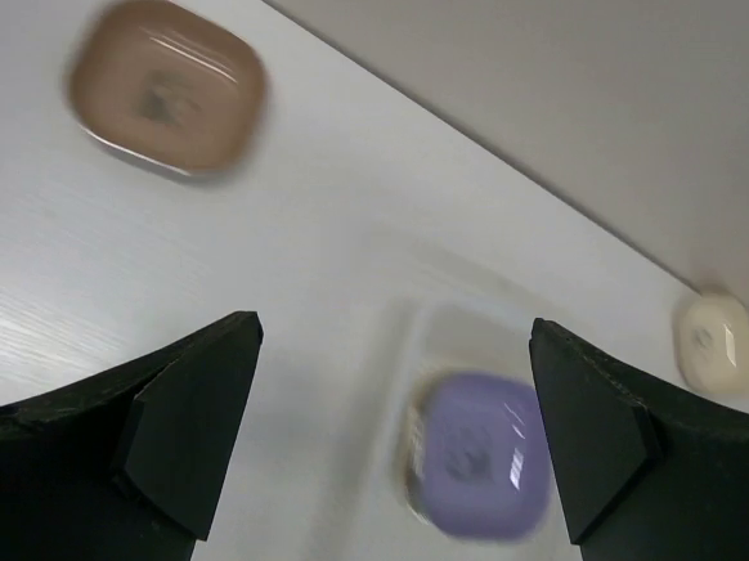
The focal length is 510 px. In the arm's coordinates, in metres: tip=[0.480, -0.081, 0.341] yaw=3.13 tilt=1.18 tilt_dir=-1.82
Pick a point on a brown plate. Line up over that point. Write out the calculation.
Brown plate: pixel (169, 84)
Going straight down, the gripper lands at: (220, 368)
Gap right in the image ≈ -0.067 m
Gap up in the image ≈ 0.248 m
Image right, in the arm's axes = (cos(yaw), sin(yaw)) = (cos(3.13), sin(3.13)) = (-1.000, 0.012)
Image up, in the arm's axes = (-sin(yaw), cos(yaw)) = (-0.012, -1.000)
Move = gap right * image right + gap up * image up = -0.067 * (-1.000, 0.012) + 0.248 * (-0.012, -1.000) = (0.064, -0.249) m
Target = tip + move = (0.480, -0.081) + (0.064, -0.249) = (0.544, -0.330) m
Distance to move = sqrt(0.064^2 + (-0.249)^2) = 0.257 m
Lined up to begin with (within 0.02 m)? 0.257 >= 0.02, so no
